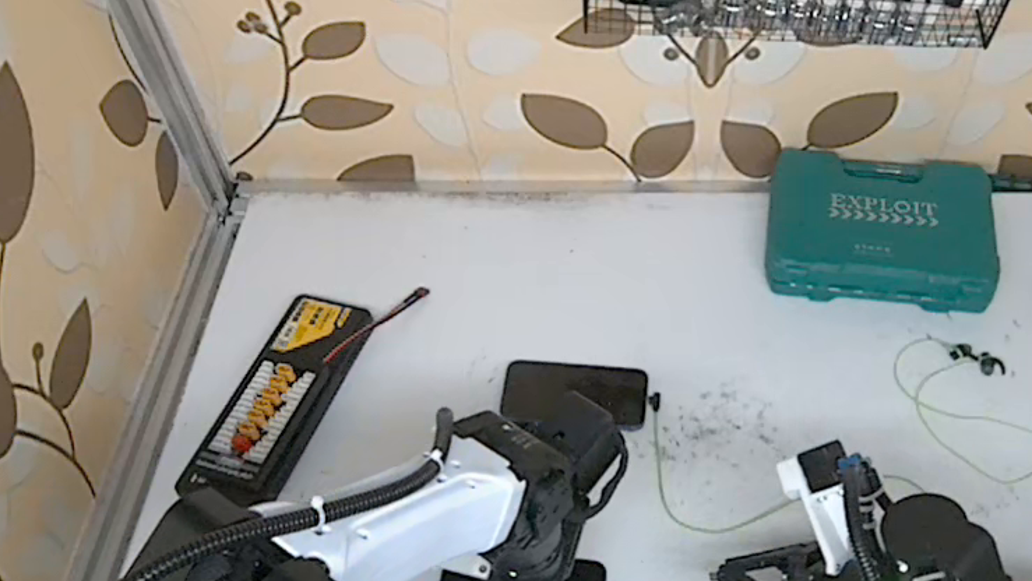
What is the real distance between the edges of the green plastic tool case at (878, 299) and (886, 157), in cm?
19.4
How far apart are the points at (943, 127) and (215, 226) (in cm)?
88.8
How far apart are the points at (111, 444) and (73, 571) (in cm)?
13.7
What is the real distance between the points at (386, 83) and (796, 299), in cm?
51.6
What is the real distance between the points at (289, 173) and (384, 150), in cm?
13.1
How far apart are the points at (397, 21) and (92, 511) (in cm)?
58.6
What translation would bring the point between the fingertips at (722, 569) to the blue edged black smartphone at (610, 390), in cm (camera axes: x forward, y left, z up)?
24.0, 9.8, 12.1
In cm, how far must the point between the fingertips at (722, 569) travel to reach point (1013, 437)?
37.3
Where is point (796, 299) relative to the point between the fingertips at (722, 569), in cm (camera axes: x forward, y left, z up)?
28.8, -10.2, 21.5
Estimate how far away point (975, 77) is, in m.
1.148
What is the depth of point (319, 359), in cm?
103.4
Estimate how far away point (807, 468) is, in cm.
76.6
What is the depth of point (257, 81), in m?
1.162
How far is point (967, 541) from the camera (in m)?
0.658
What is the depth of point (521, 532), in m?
0.657
